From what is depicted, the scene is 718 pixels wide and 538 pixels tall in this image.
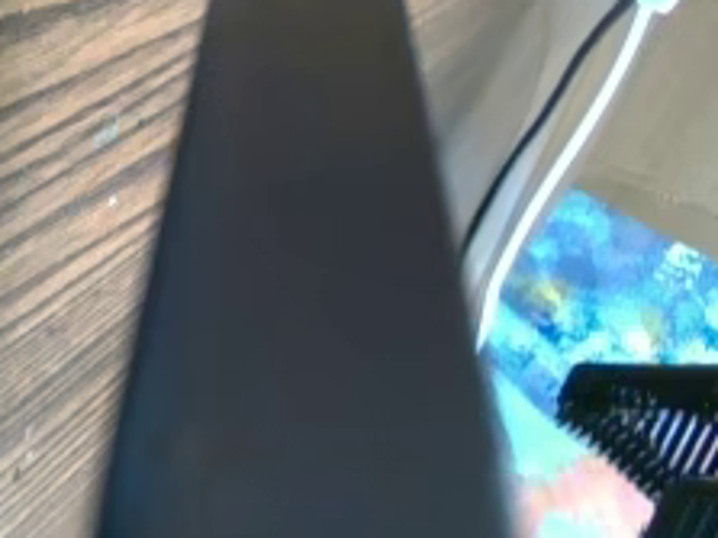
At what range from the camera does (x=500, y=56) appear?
34.7 centimetres

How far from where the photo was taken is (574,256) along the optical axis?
105.9 centimetres

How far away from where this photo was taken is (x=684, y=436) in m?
0.33

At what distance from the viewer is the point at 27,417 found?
0.515 feet

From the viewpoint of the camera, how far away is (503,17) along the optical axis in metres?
0.32

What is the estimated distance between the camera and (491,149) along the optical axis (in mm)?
435

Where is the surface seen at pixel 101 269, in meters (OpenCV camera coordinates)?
(-0.039, 0.000, 0.153)

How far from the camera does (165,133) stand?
14.9 cm

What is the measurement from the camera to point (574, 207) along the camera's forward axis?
103.3 cm

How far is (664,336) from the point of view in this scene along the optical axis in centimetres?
105.7
